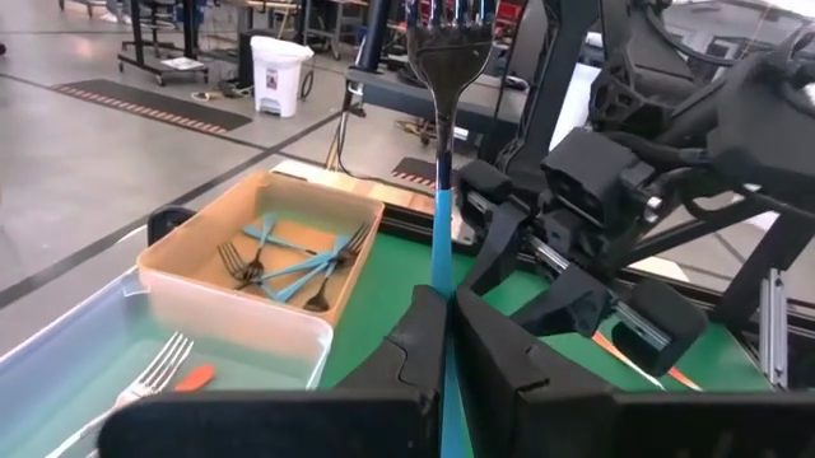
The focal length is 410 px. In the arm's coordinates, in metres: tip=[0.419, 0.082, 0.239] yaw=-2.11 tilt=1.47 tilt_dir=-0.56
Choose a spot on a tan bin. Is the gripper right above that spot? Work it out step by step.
Tan bin: pixel (204, 255)
Spot straight below the gripper: (449, 304)
Offset right in the picture ≈ -0.207 m
Offset up in the picture ≈ 0.311 m
Picture right, in the arm's axes = (cos(yaw), sin(yaw)) = (cos(-2.11), sin(-2.11)) = (-0.513, -0.858)
Picture up, in the arm's axes = (-sin(yaw), cos(yaw)) = (0.858, -0.513)
Move = offset right × picture right + offset up × picture up = -0.207 × (-0.513, -0.858) + 0.311 × (0.858, -0.513) = (0.373, 0.018) m
Target = tip + move = (0.419, 0.082) + (0.373, 0.018) = (0.792, 0.100) m
Distance to move = √(0.373² + 0.018²) = 0.373 m
Lined up (within 0.02 m)? 0.373 ≥ 0.02, so no
